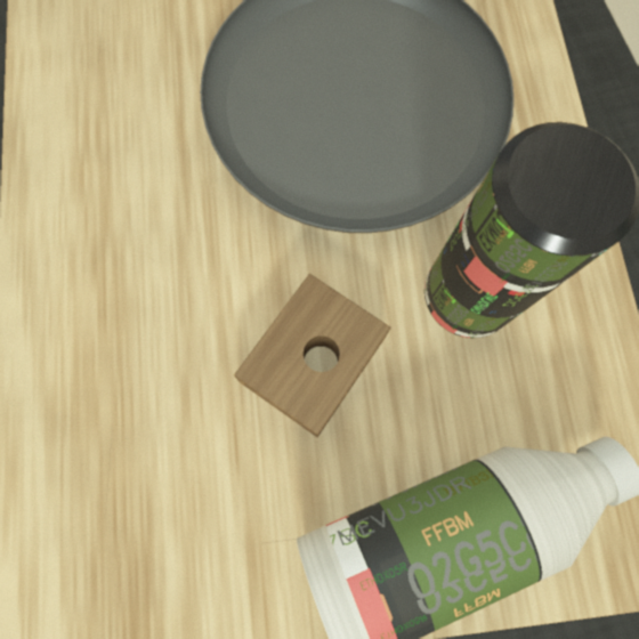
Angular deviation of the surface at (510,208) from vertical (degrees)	46
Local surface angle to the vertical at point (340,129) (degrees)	90
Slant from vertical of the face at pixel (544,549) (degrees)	65
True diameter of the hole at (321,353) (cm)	1.9
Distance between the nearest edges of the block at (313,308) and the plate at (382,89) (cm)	3.1
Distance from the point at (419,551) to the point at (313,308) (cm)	12.8
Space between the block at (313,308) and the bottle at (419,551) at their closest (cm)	4.0
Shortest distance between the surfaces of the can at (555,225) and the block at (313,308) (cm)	2.9
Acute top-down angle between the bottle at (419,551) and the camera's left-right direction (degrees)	22
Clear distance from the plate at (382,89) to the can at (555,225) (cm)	2.0
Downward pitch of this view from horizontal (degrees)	75
